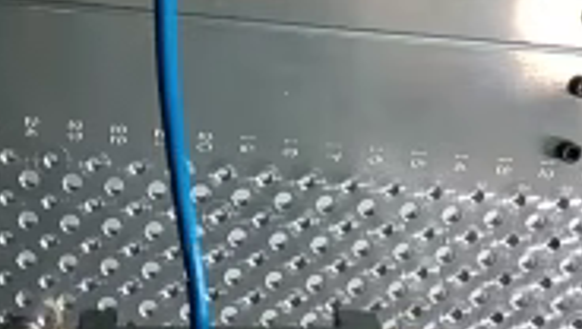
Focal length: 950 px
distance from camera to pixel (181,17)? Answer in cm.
around 42.7cm
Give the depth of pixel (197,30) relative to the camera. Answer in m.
around 0.428m
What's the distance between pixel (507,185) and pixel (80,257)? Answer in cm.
around 20.5cm
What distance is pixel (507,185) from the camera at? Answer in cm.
around 45.8cm
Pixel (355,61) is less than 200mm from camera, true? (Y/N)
N
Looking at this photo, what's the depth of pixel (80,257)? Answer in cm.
around 44.8cm
